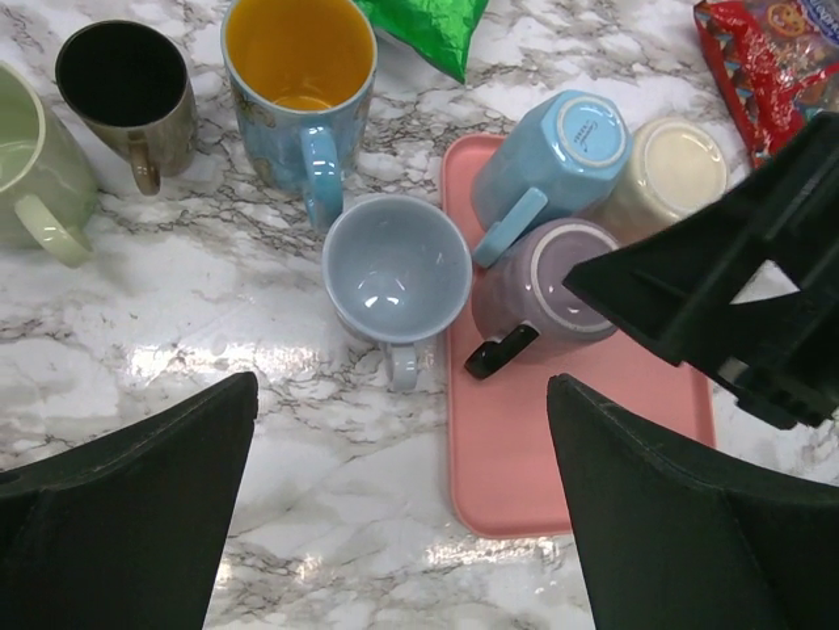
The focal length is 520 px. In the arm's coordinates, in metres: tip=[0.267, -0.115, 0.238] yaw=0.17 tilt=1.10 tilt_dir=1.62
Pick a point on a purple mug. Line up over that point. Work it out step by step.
Purple mug: at (531, 320)
Spot straight below the gripper: (343, 414)
Error right in the picture ≈ 0.106 m
Error up in the picture ≈ 0.054 m
Picture right, in the arm's axes = (cos(yaw), sin(yaw)) = (cos(0.17), sin(0.17)) = (0.986, 0.169)
Picture up, in the arm's axes = (-sin(yaw), cos(yaw)) = (-0.169, 0.986)
Move = error right × picture right + error up × picture up = 0.106 × (0.986, 0.169) + 0.054 × (-0.169, 0.986) = (0.095, 0.071) m
Target = tip + move = (0.267, -0.115) + (0.095, 0.071) = (0.362, -0.044) m
Length of the move = √(0.095² + 0.071²) = 0.119 m
Lined up to begin with (within 0.02 m)? 0.119 ≥ 0.02, so no
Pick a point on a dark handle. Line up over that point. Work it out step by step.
Dark handle: at (493, 355)
Spot straight below the gripper: (343, 414)
Error right in the picture ≈ 0.089 m
Error up in the picture ≈ 0.036 m
Picture right, in the arm's axes = (cos(yaw), sin(yaw)) = (cos(0.17), sin(0.17)) = (0.986, 0.169)
Picture up, in the arm's axes = (-sin(yaw), cos(yaw)) = (-0.169, 0.986)
Move = error right × picture right + error up × picture up = 0.089 × (0.986, 0.169) + 0.036 × (-0.169, 0.986) = (0.082, 0.051) m
Target = tip + move = (0.267, -0.115) + (0.082, 0.051) = (0.349, -0.064) m
Length of the move = √(0.082² + 0.051²) = 0.097 m
Lined up to begin with (within 0.02 m)? 0.097 ≥ 0.02, so no
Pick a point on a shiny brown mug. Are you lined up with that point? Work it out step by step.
Shiny brown mug: at (121, 72)
Spot straight below the gripper: (343, 414)
Error right in the picture ≈ -0.145 m
Error up in the picture ≈ 0.200 m
Picture right, in the arm's axes = (cos(yaw), sin(yaw)) = (cos(0.17), sin(0.17)) = (0.986, 0.169)
Picture up, in the arm's axes = (-sin(yaw), cos(yaw)) = (-0.169, 0.986)
Move = error right × picture right + error up × picture up = -0.145 × (0.986, 0.169) + 0.200 × (-0.169, 0.986) = (-0.177, 0.173) m
Target = tip + move = (0.267, -0.115) + (-0.177, 0.173) = (0.090, 0.058) m
Length of the move = √((-0.177)² + 0.173²) = 0.248 m
Lined up (within 0.02 m)? 0.248 ≥ 0.02, so no
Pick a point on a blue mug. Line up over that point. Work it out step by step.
Blue mug: at (298, 58)
Spot straight below the gripper: (343, 414)
Error right in the picture ≈ -0.042 m
Error up in the picture ≈ 0.219 m
Picture right, in the arm's axes = (cos(yaw), sin(yaw)) = (cos(0.17), sin(0.17)) = (0.986, 0.169)
Picture up, in the arm's axes = (-sin(yaw), cos(yaw)) = (-0.169, 0.986)
Move = error right × picture right + error up × picture up = -0.042 × (0.986, 0.169) + 0.219 × (-0.169, 0.986) = (-0.078, 0.209) m
Target = tip + move = (0.267, -0.115) + (-0.078, 0.209) = (0.189, 0.094) m
Length of the move = √((-0.078)² + 0.209²) = 0.223 m
Lined up to begin with (within 0.02 m)? 0.223 ≥ 0.02, so no
